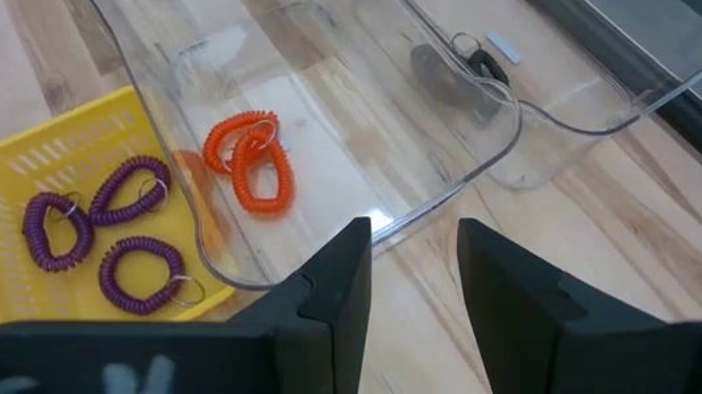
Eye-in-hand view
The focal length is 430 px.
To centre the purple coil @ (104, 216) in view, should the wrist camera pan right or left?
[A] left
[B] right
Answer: A
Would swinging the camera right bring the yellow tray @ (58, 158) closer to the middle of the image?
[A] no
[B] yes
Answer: A
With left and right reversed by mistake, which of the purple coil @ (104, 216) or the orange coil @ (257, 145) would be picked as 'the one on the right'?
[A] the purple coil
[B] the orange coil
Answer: A
